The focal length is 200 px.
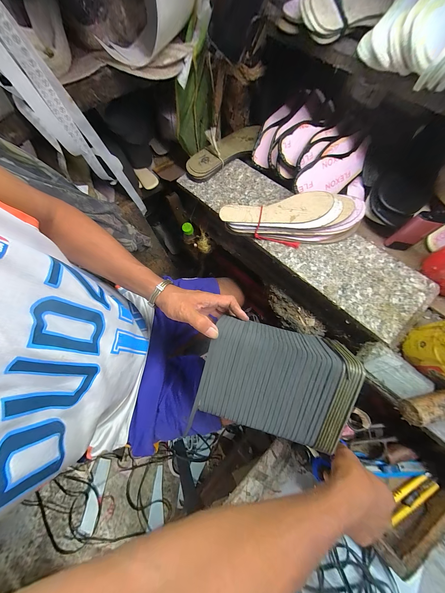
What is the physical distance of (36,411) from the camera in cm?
23.5

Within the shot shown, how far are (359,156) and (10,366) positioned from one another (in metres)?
0.676

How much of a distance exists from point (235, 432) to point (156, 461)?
1.173 feet

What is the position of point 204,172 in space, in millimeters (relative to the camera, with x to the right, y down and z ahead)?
(-43, -306, 493)

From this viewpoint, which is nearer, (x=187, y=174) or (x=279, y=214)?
(x=279, y=214)

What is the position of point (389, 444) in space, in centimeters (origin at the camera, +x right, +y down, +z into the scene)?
(32.7, 28.9, 38.9)

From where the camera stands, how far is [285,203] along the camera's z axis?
409 mm

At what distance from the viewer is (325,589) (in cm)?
36.2

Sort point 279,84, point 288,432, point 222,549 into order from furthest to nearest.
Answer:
point 279,84, point 288,432, point 222,549

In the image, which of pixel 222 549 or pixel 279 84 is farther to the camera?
pixel 279 84

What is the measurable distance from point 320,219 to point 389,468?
50.0 centimetres

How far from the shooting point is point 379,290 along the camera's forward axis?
36.5 cm

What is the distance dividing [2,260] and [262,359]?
323 mm

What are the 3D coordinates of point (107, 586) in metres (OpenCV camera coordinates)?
(-0.084, 0.213, 0.146)

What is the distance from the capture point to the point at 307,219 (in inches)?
15.36

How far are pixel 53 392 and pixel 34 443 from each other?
0.053 meters

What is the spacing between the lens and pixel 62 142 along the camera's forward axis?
16.25 inches

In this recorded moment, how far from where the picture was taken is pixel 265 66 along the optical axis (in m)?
0.430

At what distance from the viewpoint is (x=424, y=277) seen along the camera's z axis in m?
0.361

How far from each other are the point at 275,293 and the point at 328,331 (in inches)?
5.46

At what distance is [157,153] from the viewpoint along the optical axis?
67.9 cm

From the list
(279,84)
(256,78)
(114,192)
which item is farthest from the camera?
(114,192)

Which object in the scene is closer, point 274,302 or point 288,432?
point 288,432
